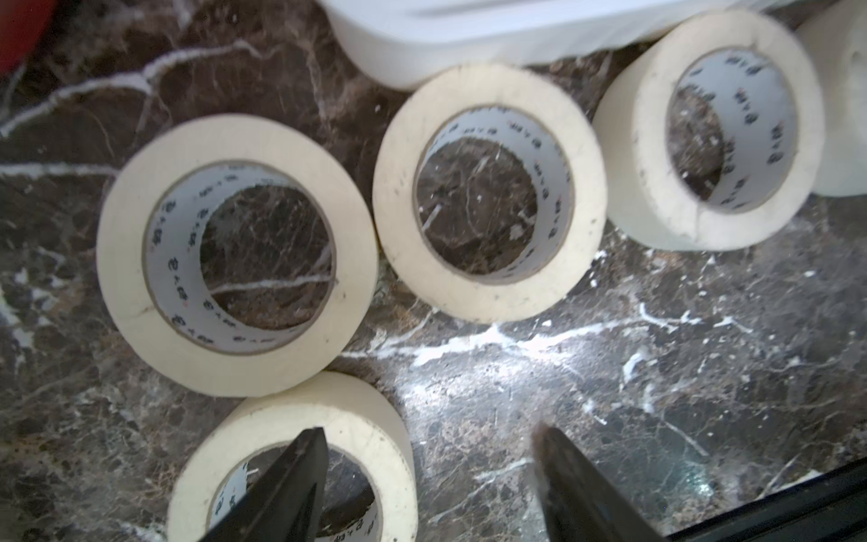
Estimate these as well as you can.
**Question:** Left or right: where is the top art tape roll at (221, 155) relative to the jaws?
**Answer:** Left, that's it.

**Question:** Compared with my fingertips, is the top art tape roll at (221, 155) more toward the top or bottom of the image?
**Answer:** The top art tape roll at (221, 155) is closer to the top edge than the fingertips.

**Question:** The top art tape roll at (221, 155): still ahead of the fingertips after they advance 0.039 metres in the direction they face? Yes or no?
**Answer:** Yes.

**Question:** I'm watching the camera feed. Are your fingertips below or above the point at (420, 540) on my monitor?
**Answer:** The fingertips appear above the point at (420, 540) in the image.

